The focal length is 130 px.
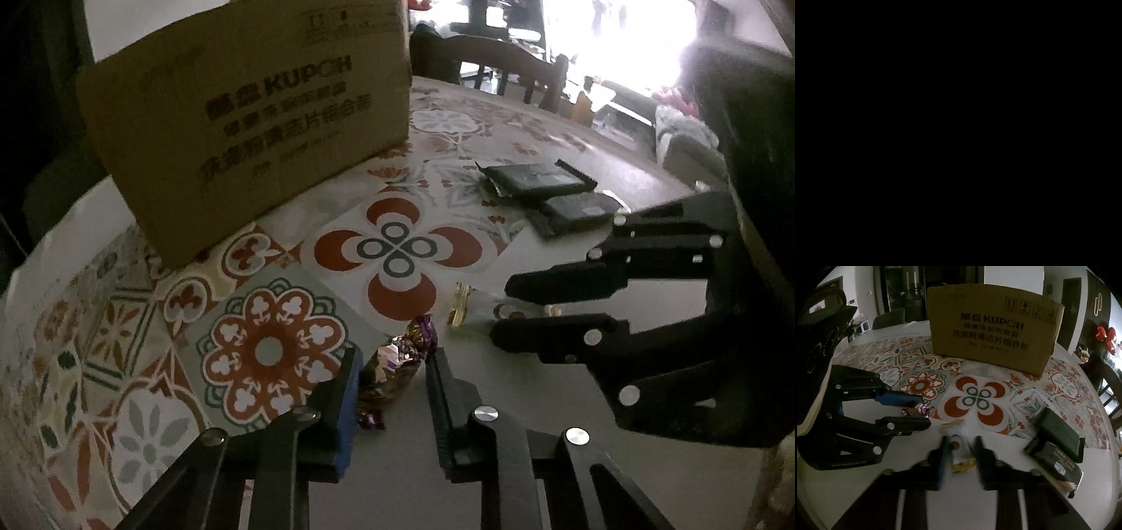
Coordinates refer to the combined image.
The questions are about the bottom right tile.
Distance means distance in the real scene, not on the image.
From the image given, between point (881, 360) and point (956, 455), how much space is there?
0.310 meters

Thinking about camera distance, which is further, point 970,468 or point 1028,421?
point 1028,421

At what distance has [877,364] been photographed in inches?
9.96

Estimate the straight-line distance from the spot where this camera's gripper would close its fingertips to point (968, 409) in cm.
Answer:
4.3

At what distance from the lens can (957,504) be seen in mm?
86

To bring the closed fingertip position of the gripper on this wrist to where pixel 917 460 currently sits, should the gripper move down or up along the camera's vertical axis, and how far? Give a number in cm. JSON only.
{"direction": "down", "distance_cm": 1.9}

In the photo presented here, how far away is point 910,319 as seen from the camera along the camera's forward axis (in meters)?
1.351

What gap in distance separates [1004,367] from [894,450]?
22.0cm

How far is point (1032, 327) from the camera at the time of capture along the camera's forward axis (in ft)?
0.458

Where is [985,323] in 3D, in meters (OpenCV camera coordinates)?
(0.038, -0.131, 0.166)

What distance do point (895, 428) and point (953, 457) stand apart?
0.059 m

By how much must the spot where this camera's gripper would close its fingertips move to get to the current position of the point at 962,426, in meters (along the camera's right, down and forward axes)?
(0.000, -0.015, 0.004)

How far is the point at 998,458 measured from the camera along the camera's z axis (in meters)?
0.115

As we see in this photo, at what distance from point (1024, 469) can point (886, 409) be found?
18.9 centimetres

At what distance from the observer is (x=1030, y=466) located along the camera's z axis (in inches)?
4.17

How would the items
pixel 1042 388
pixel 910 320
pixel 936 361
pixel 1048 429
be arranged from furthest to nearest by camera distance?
pixel 910 320
pixel 936 361
pixel 1042 388
pixel 1048 429

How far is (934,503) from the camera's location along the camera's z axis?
8.6 cm

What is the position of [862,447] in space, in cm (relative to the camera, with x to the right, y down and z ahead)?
(-7.3, 3.1, 6.7)

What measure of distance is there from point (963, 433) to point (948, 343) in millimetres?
178

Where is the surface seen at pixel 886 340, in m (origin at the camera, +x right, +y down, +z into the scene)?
(-0.312, -0.273, 0.397)

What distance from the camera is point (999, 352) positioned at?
19.8 cm

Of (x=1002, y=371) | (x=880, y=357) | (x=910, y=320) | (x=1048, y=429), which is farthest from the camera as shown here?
(x=910, y=320)

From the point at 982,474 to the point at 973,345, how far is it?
202 mm

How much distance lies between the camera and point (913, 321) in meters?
0.594

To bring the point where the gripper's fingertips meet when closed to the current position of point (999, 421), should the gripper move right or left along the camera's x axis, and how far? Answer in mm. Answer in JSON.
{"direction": "right", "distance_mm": 45}

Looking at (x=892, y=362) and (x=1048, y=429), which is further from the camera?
(x=892, y=362)

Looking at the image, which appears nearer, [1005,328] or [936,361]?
[1005,328]
